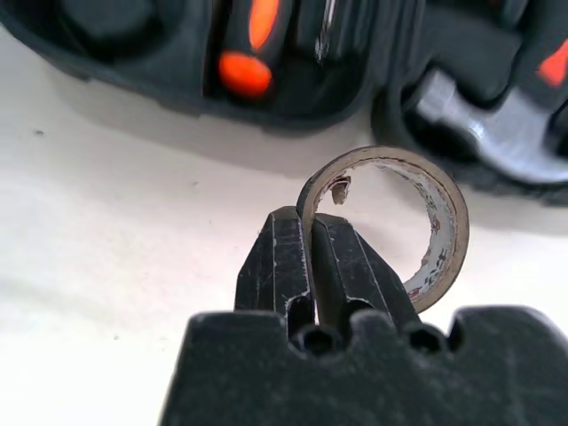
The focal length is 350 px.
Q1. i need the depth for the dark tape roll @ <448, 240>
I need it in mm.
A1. Roughly 104 millimetres

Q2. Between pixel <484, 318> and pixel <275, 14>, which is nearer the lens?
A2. Pixel <484, 318>

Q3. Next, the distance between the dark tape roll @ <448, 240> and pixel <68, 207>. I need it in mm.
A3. Roughly 138 millimetres

